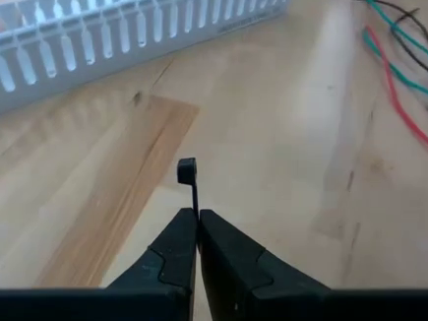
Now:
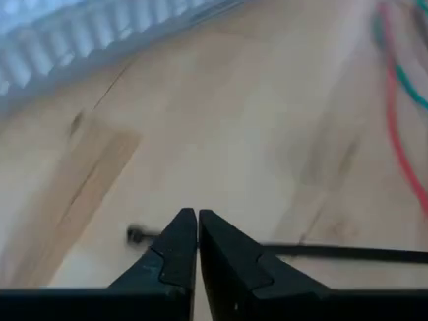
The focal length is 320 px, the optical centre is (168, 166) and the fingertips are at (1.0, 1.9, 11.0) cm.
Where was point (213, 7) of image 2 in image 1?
[235, 23]
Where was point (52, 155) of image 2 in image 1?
[118, 122]
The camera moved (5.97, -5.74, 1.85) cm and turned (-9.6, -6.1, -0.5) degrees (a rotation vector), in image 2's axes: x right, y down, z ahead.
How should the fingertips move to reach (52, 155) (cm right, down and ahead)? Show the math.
In image 1: (118, 122)
Lens distortion: small
Without the rotation = (118, 122) rotated by (9.6, 6.1, 0.5) degrees = (152, 66)
Parallax in x = 152 − 52 = 100 px
Pixels from centre = 152 − 168 = -16 px
Depth = (focal length × move right − pixels from centre × move ahead) ÷ parallax = (320 × 5.97 − (-16) × 1.85) ÷ 100 = (1910.4 − (-29.6)) ÷ 100 = 1940 ÷ 100 = 19.4 cm
Right of the camera = (x − centre x) × depth ÷ focal length = (52 − 168) × 19.4 ÷ 320 = -7.0 cm
Down from the camera = (y − centre y) × depth ÷ focal length = (155 − 166) × 19.4 ÷ 320 = -0.7 cm
From the fingertips = (right, down, depth) − fingertips = (-7.0, -0.7, 19.4) − (1.0, 1.9, 11.0) = (-8.0, -2.6, 8.4) cm
Is that point where the fingertips would close? no
